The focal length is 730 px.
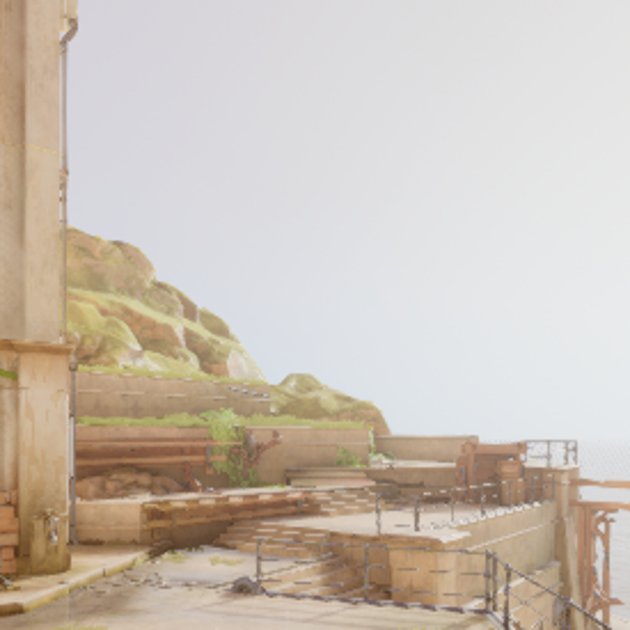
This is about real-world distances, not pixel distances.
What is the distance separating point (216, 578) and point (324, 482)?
31.5ft

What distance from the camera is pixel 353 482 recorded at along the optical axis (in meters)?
23.7

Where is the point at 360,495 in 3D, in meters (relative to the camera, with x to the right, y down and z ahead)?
(1.42, 5.85, 22.49)

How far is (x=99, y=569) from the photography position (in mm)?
13919

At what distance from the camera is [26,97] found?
598 inches

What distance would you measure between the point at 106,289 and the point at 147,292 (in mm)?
2565

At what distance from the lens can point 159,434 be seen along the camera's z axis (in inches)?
834

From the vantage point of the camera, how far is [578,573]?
25.3 m

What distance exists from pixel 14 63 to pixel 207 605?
11.1 metres

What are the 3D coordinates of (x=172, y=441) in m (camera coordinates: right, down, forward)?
(-4.25, 3.90, 21.39)

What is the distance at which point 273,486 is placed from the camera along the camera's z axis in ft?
75.0

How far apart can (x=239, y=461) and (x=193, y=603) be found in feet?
36.0

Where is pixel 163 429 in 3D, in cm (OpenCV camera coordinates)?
(-450, 354, 2130)

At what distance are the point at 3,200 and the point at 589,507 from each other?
69.4 ft

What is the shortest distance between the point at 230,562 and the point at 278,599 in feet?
12.3

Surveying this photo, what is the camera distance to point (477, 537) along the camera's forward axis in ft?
62.6

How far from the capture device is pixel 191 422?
2255 cm

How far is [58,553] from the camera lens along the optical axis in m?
13.6
